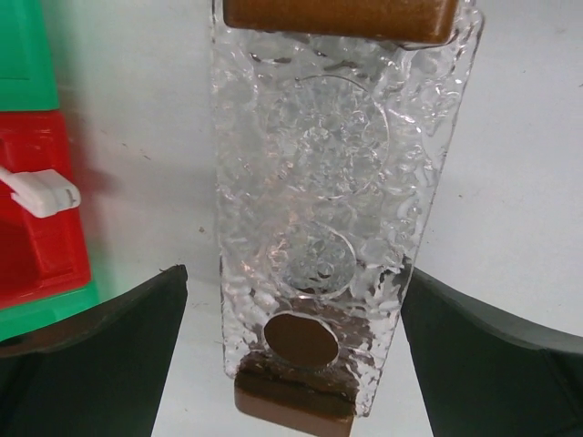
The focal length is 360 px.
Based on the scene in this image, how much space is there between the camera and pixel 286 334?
0.531 ft

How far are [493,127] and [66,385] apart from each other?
0.189 meters

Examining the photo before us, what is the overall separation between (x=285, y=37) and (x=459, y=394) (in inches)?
4.47

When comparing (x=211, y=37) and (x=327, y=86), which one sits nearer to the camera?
(x=327, y=86)

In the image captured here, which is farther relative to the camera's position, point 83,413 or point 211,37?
point 211,37

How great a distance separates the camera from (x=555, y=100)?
0.519 feet

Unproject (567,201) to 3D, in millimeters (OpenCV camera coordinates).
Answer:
(136, -10, 176)

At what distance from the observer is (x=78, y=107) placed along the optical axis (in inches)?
8.89

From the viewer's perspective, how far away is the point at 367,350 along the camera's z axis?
0.506ft

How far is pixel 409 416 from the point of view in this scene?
0.910ft

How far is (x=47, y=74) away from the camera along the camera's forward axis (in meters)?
0.178

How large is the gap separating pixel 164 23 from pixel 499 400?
0.702ft

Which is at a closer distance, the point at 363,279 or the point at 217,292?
the point at 363,279

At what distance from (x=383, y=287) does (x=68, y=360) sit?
0.104 meters

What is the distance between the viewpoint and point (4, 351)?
6.9 cm

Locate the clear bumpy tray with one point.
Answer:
[318, 164]

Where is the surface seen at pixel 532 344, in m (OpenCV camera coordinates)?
(0.045, 0.023, 0.066)

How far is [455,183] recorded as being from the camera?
0.185 m
